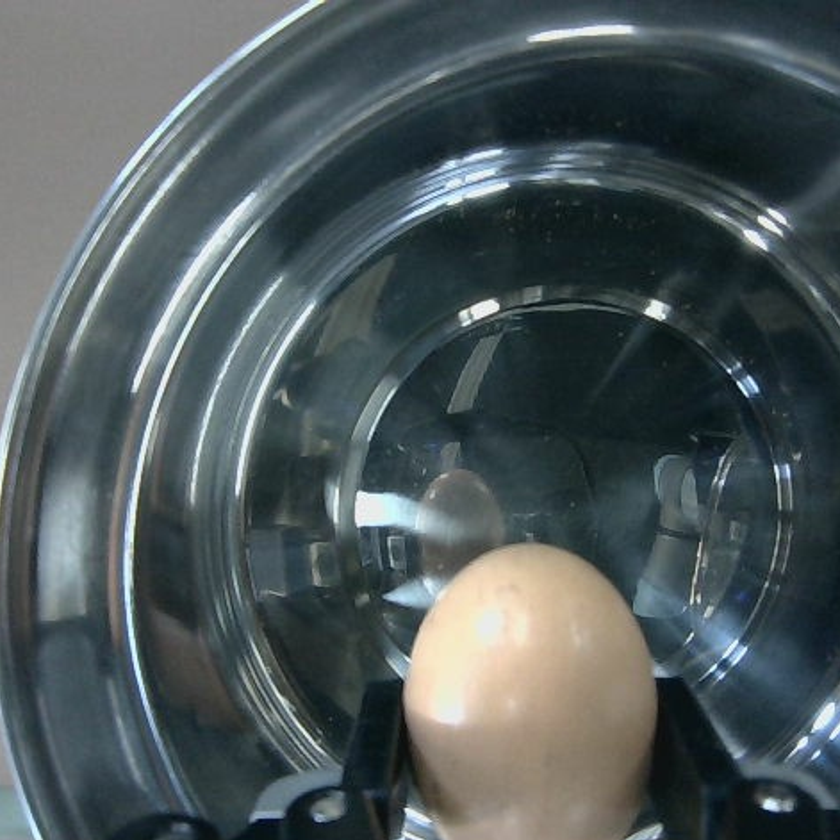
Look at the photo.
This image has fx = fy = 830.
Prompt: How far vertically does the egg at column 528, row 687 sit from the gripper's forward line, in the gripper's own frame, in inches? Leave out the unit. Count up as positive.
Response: 0.8

